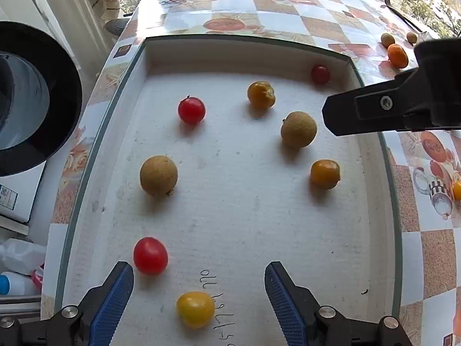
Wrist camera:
How far is the dark red tomato near <149, 251> to the white tray near <241, 209> in cm?
Answer:
Roughly 6.6cm
Check whether the width of the dark red tomato near <149, 251> is under 1cm.
Answer:
No
How far from the camera would you say the dark red tomato near <149, 251> is in cm?
Answer:
Roughly 13.2cm
Say the depth of the yellow tomato near <195, 308>. Measure in cm.
Answer:
Roughly 12.0cm
